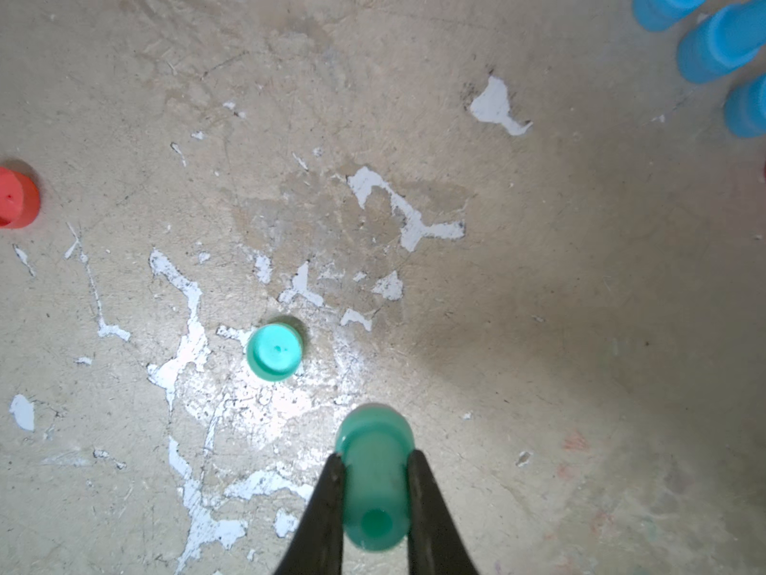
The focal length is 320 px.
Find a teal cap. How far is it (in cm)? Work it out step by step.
Pixel: (275, 346)
Opposite edges: (246, 352), (301, 352)
Size in the image = 301 - 246 = 55 px
True size ~ 2.7 cm
Distance from the camera = focal length * true size / size in the image = 320 * 2.7 / 55 = 15.7 cm
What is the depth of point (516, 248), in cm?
16.4
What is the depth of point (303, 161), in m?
0.157
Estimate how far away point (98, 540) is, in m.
0.167
